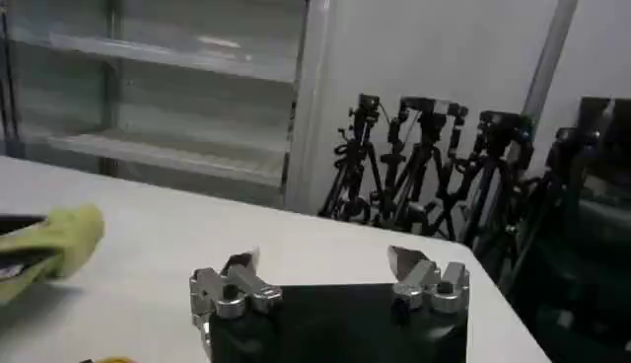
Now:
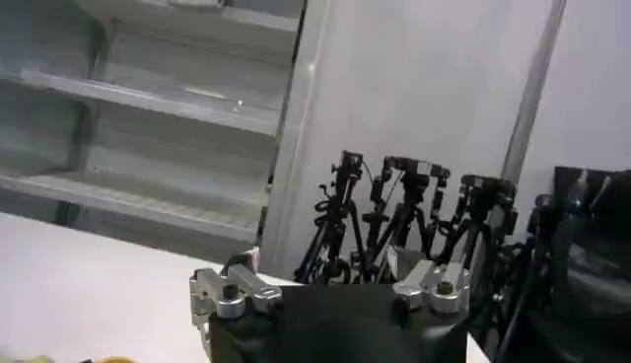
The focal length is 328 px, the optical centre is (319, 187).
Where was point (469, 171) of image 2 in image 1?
[491, 105]
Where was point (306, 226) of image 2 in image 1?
[327, 168]
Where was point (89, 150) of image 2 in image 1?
[118, 108]
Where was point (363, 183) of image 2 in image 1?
[380, 125]
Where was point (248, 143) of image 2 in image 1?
[267, 92]
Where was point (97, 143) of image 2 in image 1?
[124, 101]
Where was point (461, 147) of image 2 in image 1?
[482, 83]
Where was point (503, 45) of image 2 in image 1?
out of view
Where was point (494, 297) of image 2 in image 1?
[508, 228]
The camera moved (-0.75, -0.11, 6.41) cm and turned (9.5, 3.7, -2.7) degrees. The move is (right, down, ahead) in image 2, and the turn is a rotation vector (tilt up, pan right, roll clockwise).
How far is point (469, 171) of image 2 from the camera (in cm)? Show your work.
In image 1: (491, 105)
Lens distortion: small
With the camera's turn undone = (491, 105) rotated by (-9.5, -3.7, 2.7) degrees = (463, 170)
Parallax in x = 463 − 469 = -6 px, too small to triangulate
Depth ≈ 164.4 cm
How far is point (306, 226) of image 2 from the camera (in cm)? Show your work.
In image 1: (327, 168)
Lens distortion: small
With the camera's turn undone = (327, 168) rotated by (-9.5, -3.7, 2.7) degrees = (305, 222)
Parallax in y = 222 − 226 = -4 px, too small to triangulate
Depth ≈ 160.9 cm
